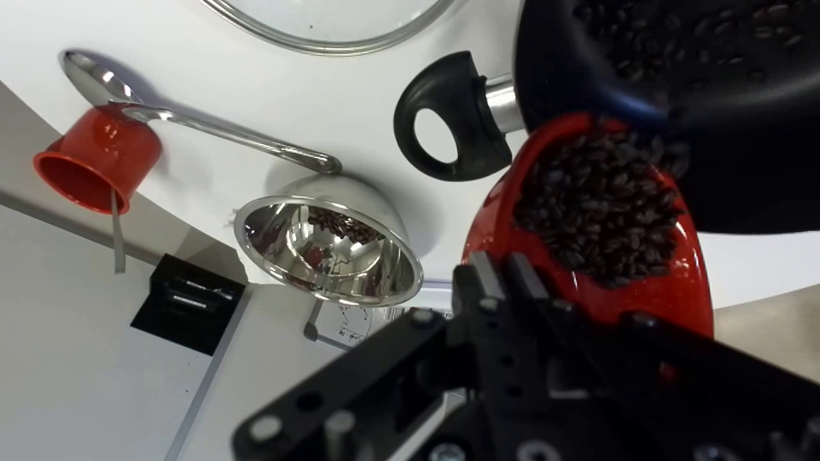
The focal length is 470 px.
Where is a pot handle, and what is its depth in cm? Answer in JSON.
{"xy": [445, 90], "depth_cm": 24.9}
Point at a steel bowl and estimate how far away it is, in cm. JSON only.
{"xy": [354, 273], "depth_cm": 53.9}
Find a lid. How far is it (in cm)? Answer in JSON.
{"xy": [348, 27], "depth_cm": 34.8}
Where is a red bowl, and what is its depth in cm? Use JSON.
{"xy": [673, 295], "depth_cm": 22.0}
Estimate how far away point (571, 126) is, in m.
0.202
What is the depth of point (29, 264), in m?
1.095
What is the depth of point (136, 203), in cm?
112.9
